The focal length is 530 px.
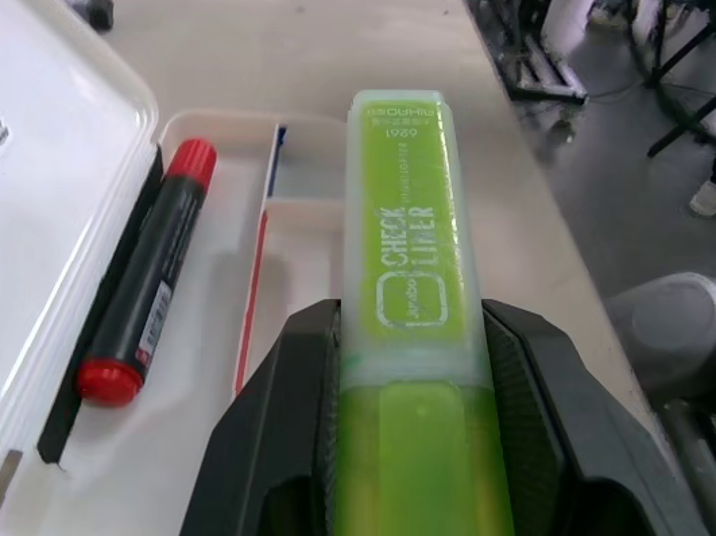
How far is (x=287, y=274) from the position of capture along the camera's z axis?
0.20 metres

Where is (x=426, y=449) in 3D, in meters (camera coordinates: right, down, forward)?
(0.010, 0.026, 0.074)

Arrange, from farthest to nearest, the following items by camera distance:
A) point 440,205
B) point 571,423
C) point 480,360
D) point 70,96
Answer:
point 70,96 > point 440,205 > point 480,360 > point 571,423

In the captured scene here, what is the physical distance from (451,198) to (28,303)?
4.78 inches

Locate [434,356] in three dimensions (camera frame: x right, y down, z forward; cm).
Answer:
(1.2, 1.4, 8.4)

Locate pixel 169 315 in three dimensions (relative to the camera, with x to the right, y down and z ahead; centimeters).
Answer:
(-6.7, 1.7, 18.9)

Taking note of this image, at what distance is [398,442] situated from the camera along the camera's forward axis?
75mm

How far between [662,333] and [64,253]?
1.273ft

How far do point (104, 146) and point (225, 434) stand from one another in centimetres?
16.5

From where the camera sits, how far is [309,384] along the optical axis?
7.2cm

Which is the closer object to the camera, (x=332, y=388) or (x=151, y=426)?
(x=332, y=388)

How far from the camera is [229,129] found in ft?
0.82

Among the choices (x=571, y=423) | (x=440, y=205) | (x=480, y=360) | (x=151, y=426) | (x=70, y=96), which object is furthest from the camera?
(x=70, y=96)

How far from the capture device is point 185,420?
158 millimetres

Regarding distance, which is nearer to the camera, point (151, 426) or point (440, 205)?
point (440, 205)

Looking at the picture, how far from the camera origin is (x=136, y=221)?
195 mm

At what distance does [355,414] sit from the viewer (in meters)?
0.08

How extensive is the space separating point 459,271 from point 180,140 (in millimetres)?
183

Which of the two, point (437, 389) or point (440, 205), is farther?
point (440, 205)

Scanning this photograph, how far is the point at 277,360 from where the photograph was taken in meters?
0.08

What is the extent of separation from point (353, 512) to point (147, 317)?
0.384ft

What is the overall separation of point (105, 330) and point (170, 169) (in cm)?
8.3

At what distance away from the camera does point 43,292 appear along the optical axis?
15.5 cm
